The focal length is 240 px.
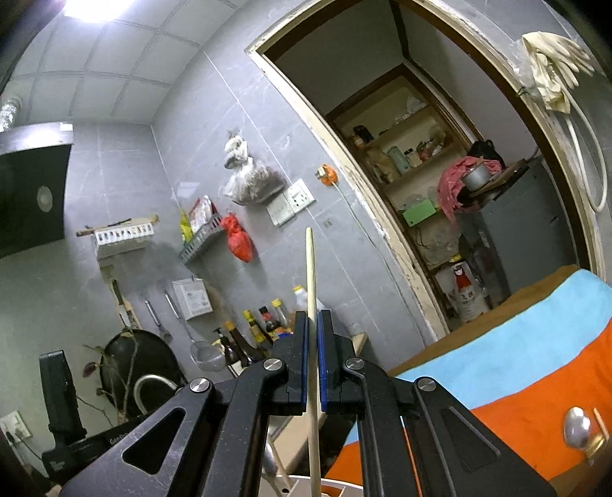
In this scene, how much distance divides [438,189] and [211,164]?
155.3 centimetres

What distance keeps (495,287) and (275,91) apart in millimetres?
1514

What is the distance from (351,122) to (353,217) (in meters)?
1.624

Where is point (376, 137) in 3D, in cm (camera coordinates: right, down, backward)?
(59.1, -103.4, -177.2)

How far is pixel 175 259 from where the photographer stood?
0.914m

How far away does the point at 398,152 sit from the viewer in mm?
1711

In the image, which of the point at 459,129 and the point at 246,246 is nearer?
the point at 246,246

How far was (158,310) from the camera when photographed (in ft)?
2.455

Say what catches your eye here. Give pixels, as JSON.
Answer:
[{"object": "pale wooden chopstick", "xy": [310, 268]}, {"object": "striped cloth", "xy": [535, 344]}]

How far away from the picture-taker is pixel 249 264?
2.980ft

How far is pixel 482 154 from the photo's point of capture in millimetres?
1166

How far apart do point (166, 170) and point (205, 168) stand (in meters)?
0.356

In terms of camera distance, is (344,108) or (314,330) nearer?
(314,330)

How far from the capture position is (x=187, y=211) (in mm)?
1015

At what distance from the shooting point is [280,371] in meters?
0.076

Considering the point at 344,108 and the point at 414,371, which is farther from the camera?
the point at 344,108

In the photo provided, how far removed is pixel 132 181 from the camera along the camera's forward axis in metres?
0.857

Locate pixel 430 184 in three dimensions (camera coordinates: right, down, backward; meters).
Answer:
(1.015, -0.609, -1.697)
